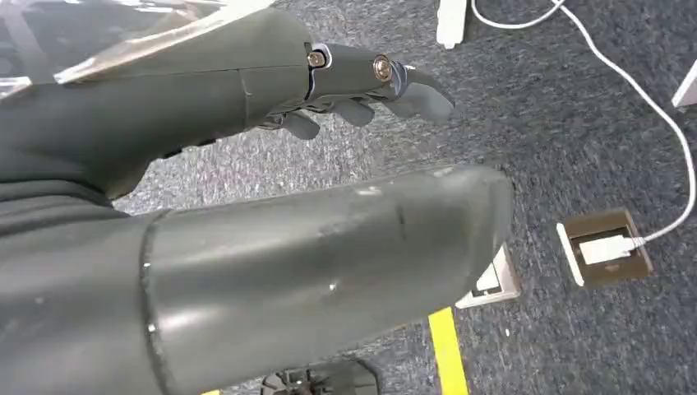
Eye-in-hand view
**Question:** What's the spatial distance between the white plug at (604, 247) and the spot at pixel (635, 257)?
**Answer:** 4.9cm

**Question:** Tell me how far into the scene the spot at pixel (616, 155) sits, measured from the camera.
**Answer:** 64.5cm

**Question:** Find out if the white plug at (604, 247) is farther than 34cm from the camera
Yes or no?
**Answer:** Yes

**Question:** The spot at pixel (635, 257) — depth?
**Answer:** 59.8cm

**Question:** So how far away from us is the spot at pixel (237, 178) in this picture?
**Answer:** 85.2cm

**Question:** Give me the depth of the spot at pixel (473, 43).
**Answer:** 77.2cm

